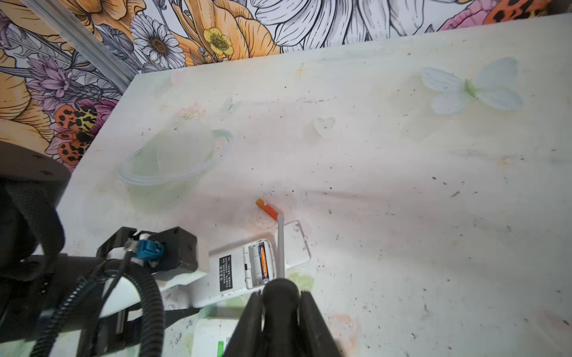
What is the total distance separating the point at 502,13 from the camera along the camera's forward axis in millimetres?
285

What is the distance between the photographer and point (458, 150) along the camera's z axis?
23.6cm

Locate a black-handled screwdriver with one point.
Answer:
(280,244)

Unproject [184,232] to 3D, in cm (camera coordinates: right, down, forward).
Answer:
(-7.8, 3.3, 16.2)

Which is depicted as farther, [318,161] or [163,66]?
[163,66]

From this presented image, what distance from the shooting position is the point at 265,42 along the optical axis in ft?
1.334

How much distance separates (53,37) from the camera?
46.8 cm

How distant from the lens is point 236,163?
0.335 metres

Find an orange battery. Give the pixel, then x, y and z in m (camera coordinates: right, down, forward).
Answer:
(267,208), at (-0.018, 0.026, 0.278)

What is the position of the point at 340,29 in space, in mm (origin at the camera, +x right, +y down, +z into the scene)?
(106, -263, 352)

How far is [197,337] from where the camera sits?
0.743ft

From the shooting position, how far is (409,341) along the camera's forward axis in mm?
184

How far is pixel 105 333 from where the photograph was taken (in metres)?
0.163

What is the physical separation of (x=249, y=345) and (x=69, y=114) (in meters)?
0.717

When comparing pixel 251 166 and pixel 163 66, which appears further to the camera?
pixel 163 66

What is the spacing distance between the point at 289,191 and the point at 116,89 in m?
0.648

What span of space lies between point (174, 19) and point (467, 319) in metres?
0.632

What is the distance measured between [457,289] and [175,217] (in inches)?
14.64

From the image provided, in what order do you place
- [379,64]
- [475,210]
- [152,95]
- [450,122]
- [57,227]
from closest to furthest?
[57,227] → [475,210] → [450,122] → [379,64] → [152,95]
